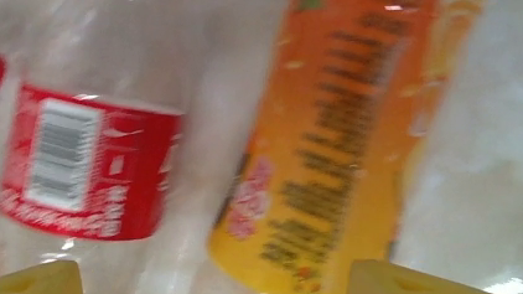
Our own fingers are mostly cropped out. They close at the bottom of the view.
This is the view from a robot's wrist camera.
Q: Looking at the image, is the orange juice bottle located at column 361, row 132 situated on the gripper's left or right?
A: For alignment with the orange juice bottle located at column 361, row 132, the direction of travel is right.
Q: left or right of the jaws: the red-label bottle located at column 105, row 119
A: Measured against the claw, the red-label bottle located at column 105, row 119 lies left.
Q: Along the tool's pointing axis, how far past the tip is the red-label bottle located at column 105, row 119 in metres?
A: The axial distance from the jaws to the red-label bottle located at column 105, row 119 is 0.070 metres.
